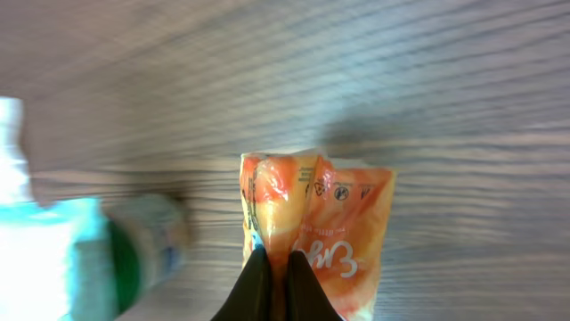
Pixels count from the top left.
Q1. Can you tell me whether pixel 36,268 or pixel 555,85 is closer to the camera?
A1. pixel 36,268

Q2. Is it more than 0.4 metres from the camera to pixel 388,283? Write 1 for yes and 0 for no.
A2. 0

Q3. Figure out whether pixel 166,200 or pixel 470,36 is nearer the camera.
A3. pixel 470,36

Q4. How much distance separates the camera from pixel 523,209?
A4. ~0.176 metres

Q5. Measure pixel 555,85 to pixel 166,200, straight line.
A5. ~0.265 metres

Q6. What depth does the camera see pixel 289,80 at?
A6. ~0.200 metres

